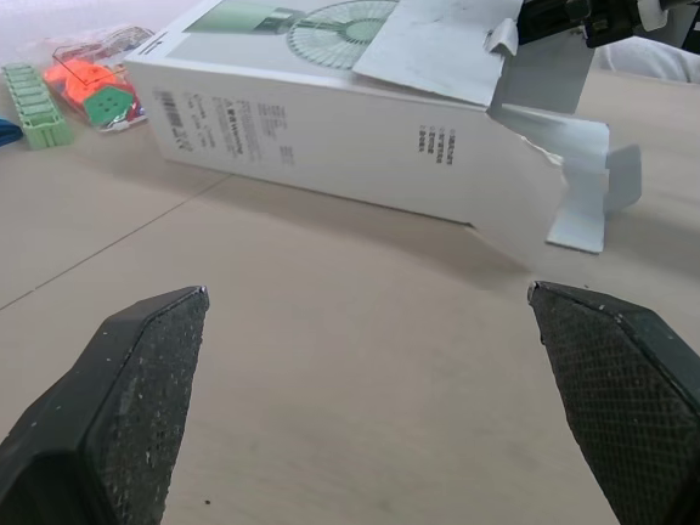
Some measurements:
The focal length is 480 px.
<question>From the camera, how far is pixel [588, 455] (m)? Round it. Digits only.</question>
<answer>0.08</answer>
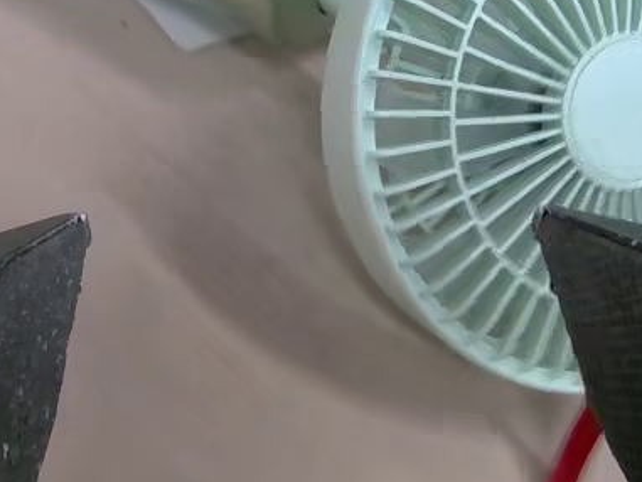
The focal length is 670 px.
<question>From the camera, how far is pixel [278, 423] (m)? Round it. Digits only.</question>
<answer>0.16</answer>
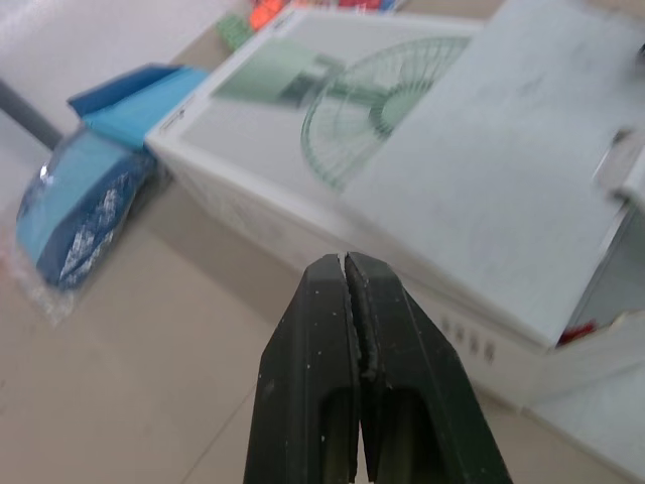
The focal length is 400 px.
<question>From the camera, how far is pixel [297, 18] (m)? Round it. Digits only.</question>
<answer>0.27</answer>
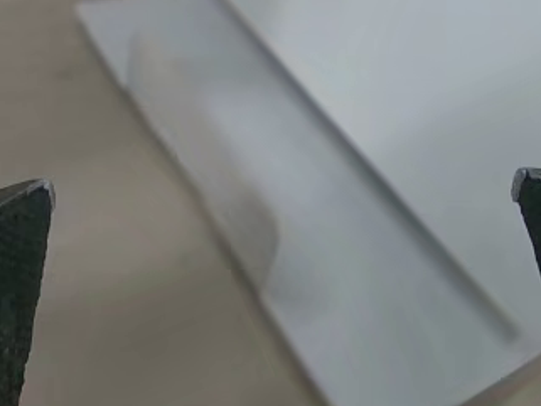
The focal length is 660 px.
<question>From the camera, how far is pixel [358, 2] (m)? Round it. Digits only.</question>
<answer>0.17</answer>
